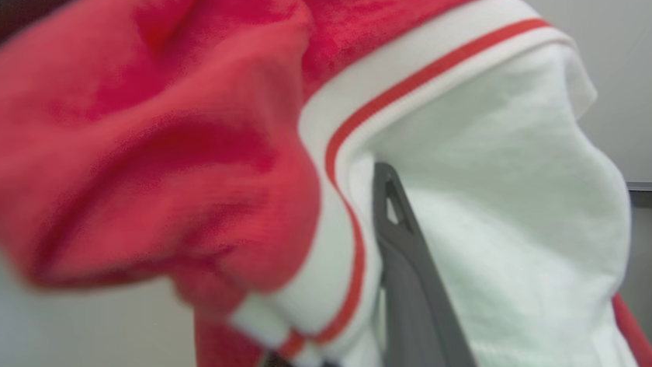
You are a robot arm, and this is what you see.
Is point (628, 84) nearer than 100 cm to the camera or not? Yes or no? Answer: Yes.
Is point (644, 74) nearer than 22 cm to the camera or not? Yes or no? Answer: No.
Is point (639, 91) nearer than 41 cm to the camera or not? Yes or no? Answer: No.
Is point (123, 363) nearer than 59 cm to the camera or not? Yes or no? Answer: No.
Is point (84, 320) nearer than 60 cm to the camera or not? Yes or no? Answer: No.
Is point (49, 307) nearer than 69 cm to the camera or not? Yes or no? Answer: No.
